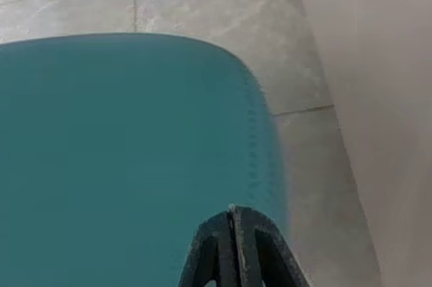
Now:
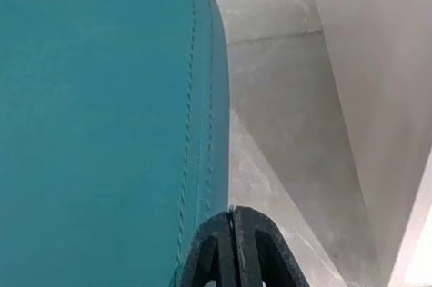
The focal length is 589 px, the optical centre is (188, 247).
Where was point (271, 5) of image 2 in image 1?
[281, 79]
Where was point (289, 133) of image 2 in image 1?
[305, 213]
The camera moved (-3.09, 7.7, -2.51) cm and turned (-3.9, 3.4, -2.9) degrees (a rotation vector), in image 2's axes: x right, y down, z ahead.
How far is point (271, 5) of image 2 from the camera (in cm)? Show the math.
In image 1: (281, 79)
Lens distortion: small
Corrected for the turn = (281, 79) rotated by (3.9, -3.4, 2.9) degrees = (257, 40)
Disparity in y = 40 - 5 = 35 px
Pixels from centre = 40 - 247 = -207 px
Depth = (focal length * move down - pixels from centre * move ahead) / disparity = (589 * 7.7 - (-207) * (-2.51)) / 35 = (4535.3 - 519.57) / 35 = 4015.73 / 35 = 114.7 cm
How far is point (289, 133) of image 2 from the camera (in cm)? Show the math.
In image 1: (305, 213)
Lens distortion: small
Corrected for the turn = (305, 213) rotated by (3.9, -3.4, 2.9) degrees = (272, 178)
Disparity in y = 178 - 133 = 45 px
Pixels from centre = 178 - 247 = -69 px
Depth = (focal length * move down - pixels from centre * move ahead) / disparity = (589 * 7.7 - (-69) * (-2.51)) / 45 = (4535.3 - 173.19) / 45 = 4362.11 / 45 = 96.9 cm
